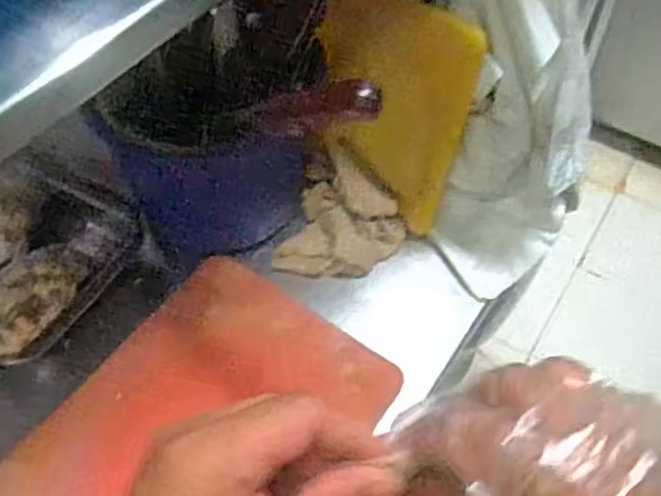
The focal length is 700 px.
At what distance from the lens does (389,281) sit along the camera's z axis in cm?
71.6

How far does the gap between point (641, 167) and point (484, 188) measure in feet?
4.33

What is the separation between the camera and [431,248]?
2.379ft

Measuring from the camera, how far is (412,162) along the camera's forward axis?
0.69 metres

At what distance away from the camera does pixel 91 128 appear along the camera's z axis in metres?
0.65

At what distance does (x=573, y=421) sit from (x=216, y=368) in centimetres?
43.4

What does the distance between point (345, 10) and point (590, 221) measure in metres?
1.22

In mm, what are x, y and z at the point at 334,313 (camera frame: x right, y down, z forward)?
(4, 66, 701)

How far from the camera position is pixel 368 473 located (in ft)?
0.82

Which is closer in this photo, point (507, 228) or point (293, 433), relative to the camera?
point (293, 433)

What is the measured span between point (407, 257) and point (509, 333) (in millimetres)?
962

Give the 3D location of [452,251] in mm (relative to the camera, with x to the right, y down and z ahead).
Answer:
(126, 4, 719)

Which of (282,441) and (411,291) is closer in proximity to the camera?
(282,441)

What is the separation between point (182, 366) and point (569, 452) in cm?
45.1

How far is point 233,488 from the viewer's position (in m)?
0.23

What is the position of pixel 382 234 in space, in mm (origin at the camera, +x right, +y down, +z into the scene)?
(54, -14, 723)

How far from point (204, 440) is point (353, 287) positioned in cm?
48.6

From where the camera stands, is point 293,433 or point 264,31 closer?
point 293,433

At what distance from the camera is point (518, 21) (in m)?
0.58

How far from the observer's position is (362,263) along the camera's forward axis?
70.2cm

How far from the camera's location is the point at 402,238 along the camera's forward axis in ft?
2.39
